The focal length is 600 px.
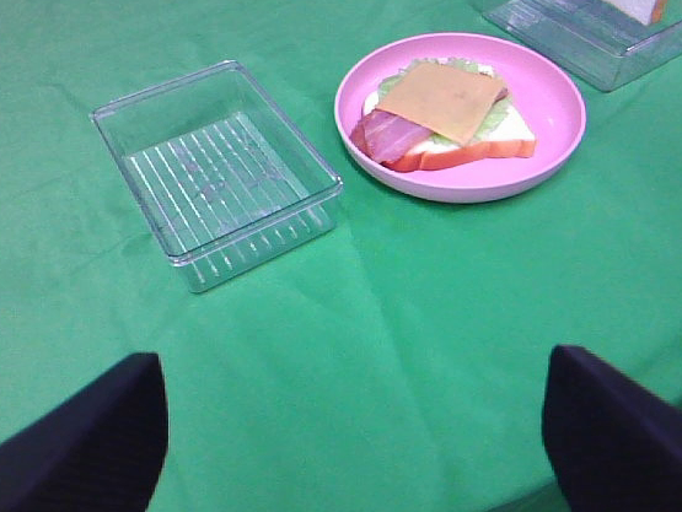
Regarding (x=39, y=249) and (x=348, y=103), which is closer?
(x=39, y=249)

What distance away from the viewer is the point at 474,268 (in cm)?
44.3

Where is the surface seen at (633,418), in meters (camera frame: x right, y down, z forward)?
(0.043, 0.024, 0.089)

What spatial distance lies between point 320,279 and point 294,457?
129 millimetres

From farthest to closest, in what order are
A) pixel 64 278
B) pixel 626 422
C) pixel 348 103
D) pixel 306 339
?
pixel 348 103, pixel 64 278, pixel 306 339, pixel 626 422

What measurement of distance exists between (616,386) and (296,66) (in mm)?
560

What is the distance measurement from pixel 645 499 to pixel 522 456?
0.292 metres

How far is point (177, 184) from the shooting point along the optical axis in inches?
20.07

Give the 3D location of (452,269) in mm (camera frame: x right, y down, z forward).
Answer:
(82, 10, 443)

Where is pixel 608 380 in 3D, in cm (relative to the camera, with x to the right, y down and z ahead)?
(4.4, 2.0, 10.1)

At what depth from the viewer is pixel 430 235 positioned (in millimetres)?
464

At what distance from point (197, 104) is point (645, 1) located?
0.446 meters

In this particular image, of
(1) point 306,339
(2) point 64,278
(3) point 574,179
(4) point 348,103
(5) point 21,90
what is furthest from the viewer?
(5) point 21,90

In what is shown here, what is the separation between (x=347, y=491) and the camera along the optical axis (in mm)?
352

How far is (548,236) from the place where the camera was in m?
0.459

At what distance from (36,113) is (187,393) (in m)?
0.348

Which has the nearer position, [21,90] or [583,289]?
[583,289]

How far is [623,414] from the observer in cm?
9.1

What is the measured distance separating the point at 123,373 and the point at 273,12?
64.2 centimetres

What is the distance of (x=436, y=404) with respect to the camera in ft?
1.248

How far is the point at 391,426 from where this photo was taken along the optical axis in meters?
0.373

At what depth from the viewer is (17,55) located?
0.643 meters

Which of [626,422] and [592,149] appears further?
[592,149]
